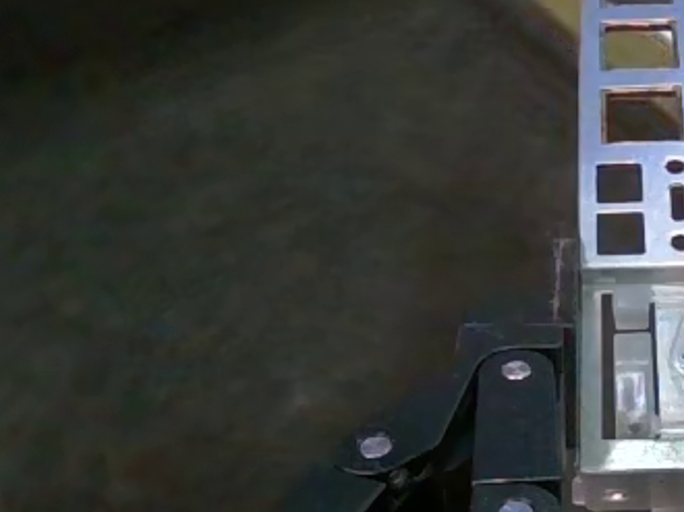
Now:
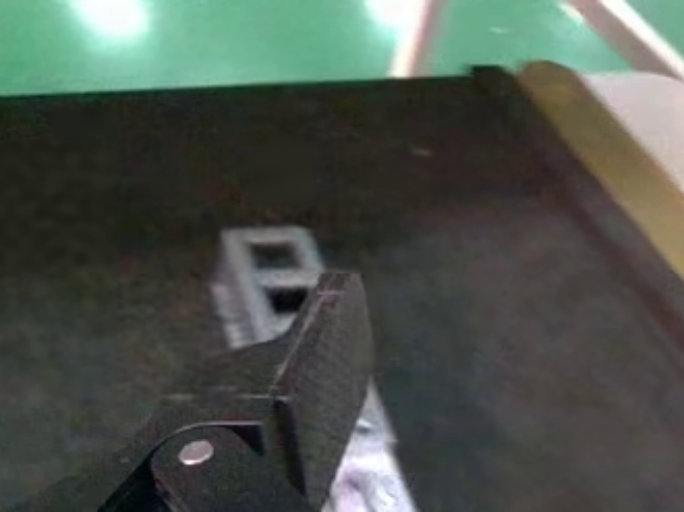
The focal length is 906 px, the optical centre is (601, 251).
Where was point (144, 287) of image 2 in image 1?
[45, 108]
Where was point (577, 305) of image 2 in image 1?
[469, 65]
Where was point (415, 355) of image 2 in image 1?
[324, 131]
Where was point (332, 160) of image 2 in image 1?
out of view
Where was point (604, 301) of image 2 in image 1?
[494, 57]
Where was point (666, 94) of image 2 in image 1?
out of view
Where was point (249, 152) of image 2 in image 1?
out of view
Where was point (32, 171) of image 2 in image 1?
out of view
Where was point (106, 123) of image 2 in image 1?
out of view
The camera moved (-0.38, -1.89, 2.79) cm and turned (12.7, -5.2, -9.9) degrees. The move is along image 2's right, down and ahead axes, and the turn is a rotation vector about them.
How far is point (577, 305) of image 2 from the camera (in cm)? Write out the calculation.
Match in image 1: (469, 65)
Lens distortion: small
With the camera's turn undone = (469, 65) rotated by (-12.7, 5.2, 9.9) degrees = (570, 256)
Shift in y = 256 − 305 = -49 px
Pixels from centre = 256 − 251 = 5 px
Depth = (focal length × move down − pixels from centre × move ahead) / shift = (906 × (-1.89) − 5 × 2.79) / (-49) = (-1712.34 − 13.95) / (-49) = -1726.29 / (-49) = 35.2 cm
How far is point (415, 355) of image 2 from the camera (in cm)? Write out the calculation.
Match in image 1: (324, 131)
Lens distortion: small
With the camera's turn undone = (324, 131) rotated by (-12.7, 5.2, 9.9) degrees = (421, 295)
Shift in y = 295 − 355 = -60 px
Pixels from centre = 295 − 251 = 44 px
Depth = (focal length × move down − pixels from centre × move ahead) / shift = (906 × (-1.89) − 44 × 2.79) / (-60) = (-1712.34 − 122.76) / (-60) = -1835.1 / (-60) = 30.6 cm
